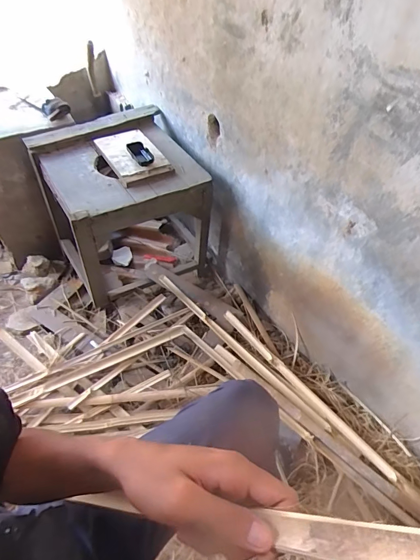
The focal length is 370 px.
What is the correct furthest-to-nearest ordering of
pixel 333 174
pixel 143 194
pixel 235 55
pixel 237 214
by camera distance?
1. pixel 237 214
2. pixel 143 194
3. pixel 235 55
4. pixel 333 174

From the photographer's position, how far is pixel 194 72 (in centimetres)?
104.5

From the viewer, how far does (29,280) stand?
129.9cm

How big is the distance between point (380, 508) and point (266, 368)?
0.422 m

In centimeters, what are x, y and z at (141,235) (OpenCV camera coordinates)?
(-27.7, -17.8, 149.9)

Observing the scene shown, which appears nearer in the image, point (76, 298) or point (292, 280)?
point (292, 280)

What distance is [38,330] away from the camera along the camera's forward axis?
1.163 meters

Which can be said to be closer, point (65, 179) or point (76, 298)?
point (65, 179)

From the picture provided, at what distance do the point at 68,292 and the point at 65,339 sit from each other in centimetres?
18.3

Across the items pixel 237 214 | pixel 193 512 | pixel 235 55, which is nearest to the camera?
pixel 193 512

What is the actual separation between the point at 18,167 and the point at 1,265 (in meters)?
0.414

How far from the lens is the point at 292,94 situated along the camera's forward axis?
77.8 centimetres

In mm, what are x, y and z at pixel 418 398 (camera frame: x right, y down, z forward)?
(466, 266, 832)

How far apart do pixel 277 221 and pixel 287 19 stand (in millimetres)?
445

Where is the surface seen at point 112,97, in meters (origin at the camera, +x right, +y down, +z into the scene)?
(-0.406, -0.759, 1.549)

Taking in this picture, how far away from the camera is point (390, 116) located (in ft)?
2.039

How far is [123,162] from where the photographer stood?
109.5cm

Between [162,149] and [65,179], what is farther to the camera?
[162,149]

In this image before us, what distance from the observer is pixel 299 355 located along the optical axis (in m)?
1.144

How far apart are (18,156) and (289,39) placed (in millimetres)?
840

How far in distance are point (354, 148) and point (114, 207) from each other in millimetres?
598

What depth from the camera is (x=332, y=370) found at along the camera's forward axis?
107.6cm

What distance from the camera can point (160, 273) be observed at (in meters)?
1.326
